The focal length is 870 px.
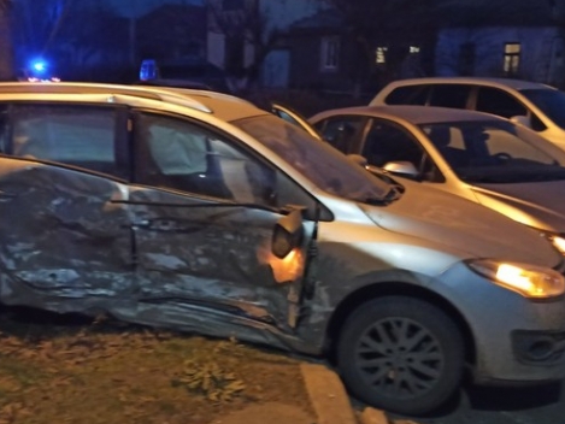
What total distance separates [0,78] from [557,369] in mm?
8819

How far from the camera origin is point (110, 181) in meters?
5.36

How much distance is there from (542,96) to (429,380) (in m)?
7.27

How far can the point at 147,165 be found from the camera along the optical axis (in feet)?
17.6

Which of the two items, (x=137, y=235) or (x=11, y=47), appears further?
(x=11, y=47)

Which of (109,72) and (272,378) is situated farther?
(109,72)

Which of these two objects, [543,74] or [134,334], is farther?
[543,74]

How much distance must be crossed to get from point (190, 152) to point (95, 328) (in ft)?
4.42

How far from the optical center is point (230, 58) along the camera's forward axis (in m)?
40.8

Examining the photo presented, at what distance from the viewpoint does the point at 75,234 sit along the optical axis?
537 cm

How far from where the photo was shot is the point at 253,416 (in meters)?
4.44

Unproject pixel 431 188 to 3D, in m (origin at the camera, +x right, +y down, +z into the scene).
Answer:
(1.04, -0.16, 6.13)

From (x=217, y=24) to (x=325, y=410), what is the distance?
38970 mm

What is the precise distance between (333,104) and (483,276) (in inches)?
965

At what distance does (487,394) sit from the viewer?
210 inches

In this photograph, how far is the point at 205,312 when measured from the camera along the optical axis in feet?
17.2

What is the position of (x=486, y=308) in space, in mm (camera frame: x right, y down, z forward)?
(1101, 527, 4758)

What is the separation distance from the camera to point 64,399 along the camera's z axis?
4.51 metres

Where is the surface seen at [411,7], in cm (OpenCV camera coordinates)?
(361, -573, 2494)

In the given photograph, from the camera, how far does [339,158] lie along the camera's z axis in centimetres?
598

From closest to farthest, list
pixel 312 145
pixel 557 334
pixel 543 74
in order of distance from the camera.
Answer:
pixel 557 334
pixel 312 145
pixel 543 74

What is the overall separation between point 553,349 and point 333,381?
1226 millimetres

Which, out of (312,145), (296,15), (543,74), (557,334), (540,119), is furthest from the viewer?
(296,15)
